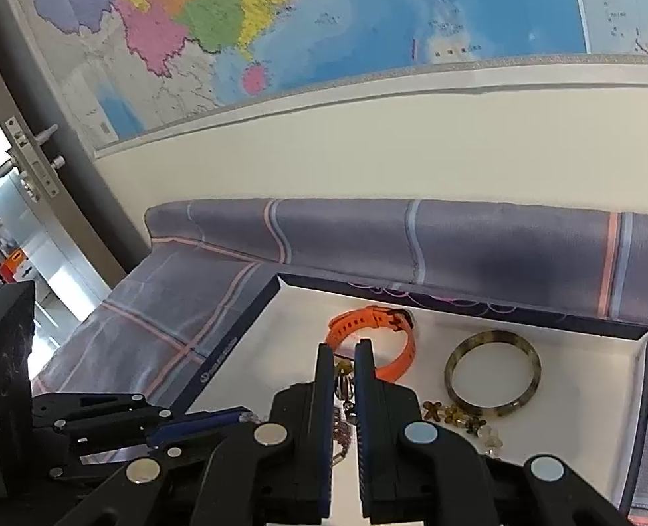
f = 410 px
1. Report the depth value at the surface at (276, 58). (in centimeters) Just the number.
31.2
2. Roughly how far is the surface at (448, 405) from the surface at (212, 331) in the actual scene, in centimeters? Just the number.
23.8
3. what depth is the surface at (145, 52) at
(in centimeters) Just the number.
39.3
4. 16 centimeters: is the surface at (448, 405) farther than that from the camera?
Yes
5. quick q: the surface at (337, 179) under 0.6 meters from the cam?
Yes
